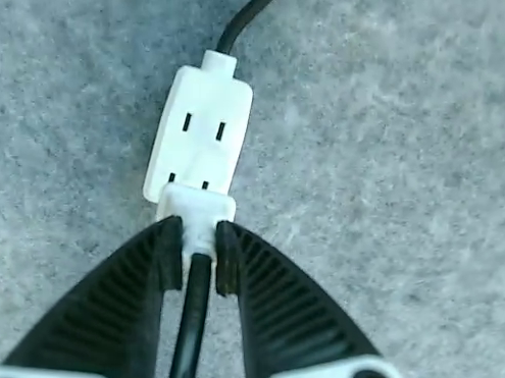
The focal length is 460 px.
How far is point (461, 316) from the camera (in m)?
0.196
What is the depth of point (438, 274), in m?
0.193
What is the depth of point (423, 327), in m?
0.195
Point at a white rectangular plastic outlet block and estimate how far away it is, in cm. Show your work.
Location: (202, 128)
Edges: (160, 120), (242, 142)
Apparent size = sqrt((242 - 160)^2 + (142 - 120)^2) = 85 px
True size ≈ 3.1 cm
Distance from the camera = focal length * true size / apparent size = 460 * 3.1 / 85 = 16.8 cm
